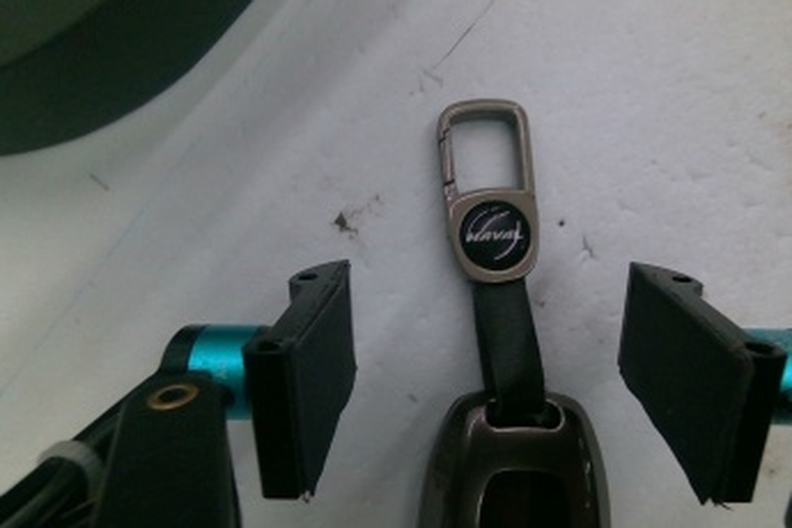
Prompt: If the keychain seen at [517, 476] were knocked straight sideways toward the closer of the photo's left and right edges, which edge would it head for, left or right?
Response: Right

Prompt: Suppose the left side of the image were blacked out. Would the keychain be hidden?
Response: No

